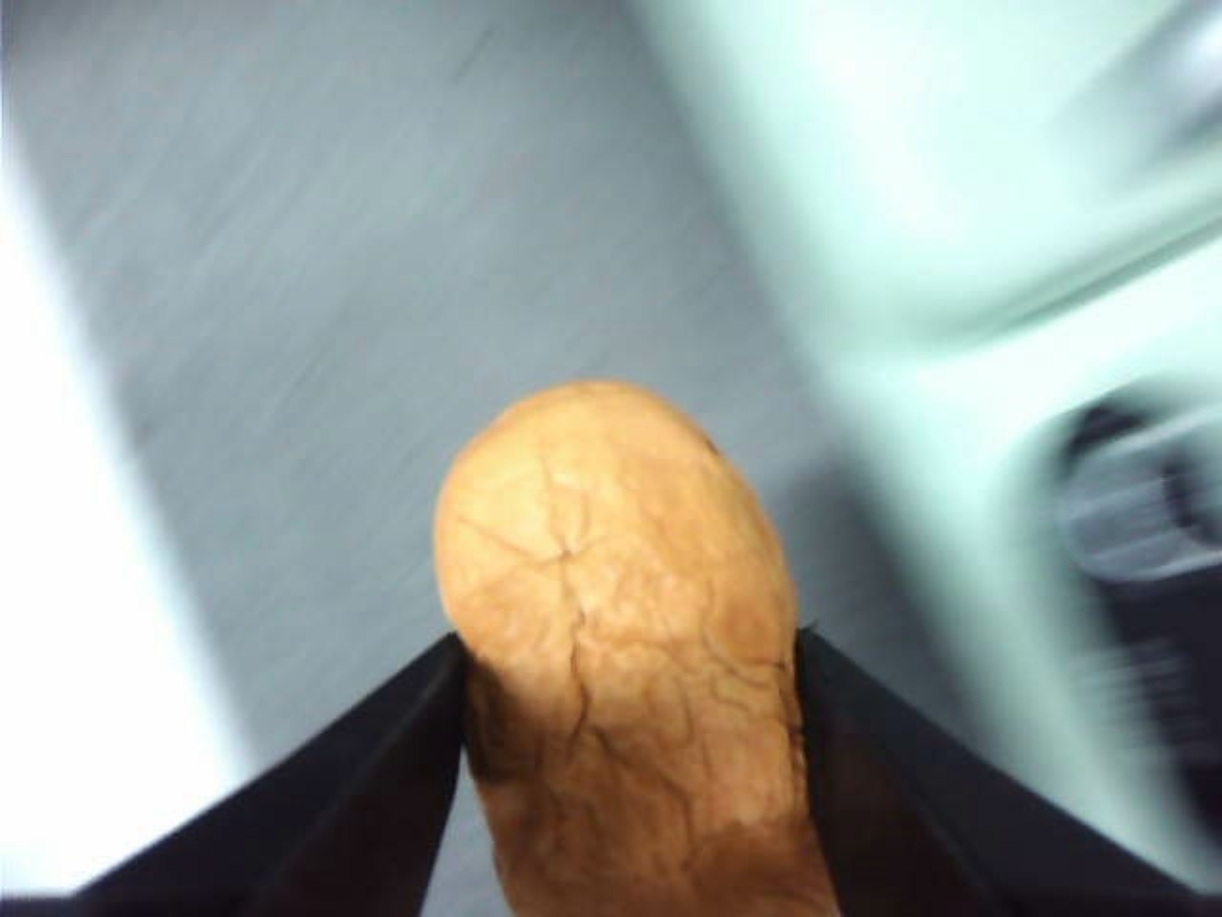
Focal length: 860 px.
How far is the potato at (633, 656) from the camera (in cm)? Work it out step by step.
Real size ≈ 4.3 cm
Edges: (470, 678), (793, 636)
Size in the image = √((793 − 470)² + (678 − 636)²) = 326 px
Distance from the camera = focal length × real size / size in the image = 860 × 4.3 / 326 = 11.3 cm
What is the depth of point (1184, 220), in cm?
18.7
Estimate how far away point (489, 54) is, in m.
0.287
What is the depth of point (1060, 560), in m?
0.205
